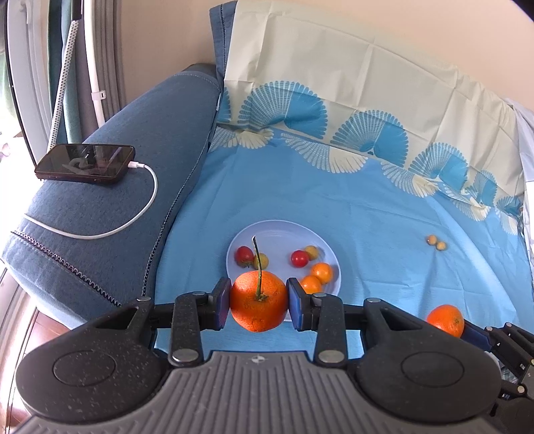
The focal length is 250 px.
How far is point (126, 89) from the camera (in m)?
0.790
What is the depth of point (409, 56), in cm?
49.0
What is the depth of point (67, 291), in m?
0.184
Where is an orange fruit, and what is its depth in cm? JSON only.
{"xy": [446, 317], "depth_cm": 14.5}
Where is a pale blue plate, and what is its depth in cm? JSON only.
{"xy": [279, 238], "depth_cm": 43.8}
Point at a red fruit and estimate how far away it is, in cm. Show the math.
Pixel: (243, 256)
Edge pixels: (239, 247), (248, 266)
Apparent span = sqrt((248 - 239)**2 + (266 - 247)**2) = 21 px
Real span ~ 3.3 cm
Depth = focal length * real span / apparent span = 250 * 3.3 / 21 = 39.3 cm
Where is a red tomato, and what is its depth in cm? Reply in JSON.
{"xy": [299, 256], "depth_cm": 40.3}
